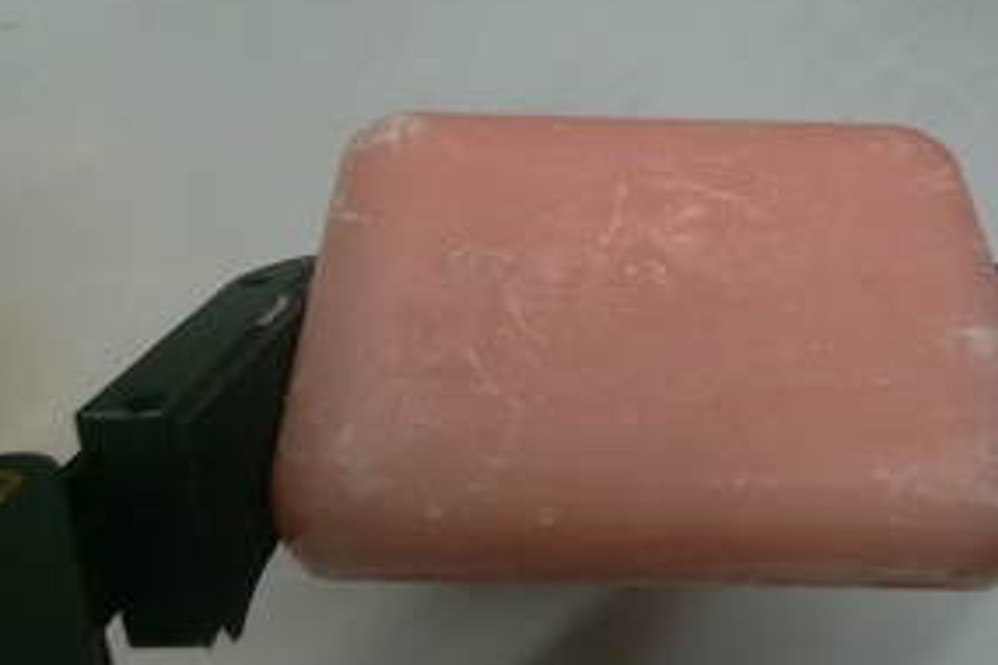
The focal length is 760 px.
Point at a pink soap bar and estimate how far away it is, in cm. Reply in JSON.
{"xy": [663, 372], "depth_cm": 7.2}
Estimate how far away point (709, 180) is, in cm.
8.5
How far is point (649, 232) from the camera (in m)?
0.08
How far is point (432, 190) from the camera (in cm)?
8.3
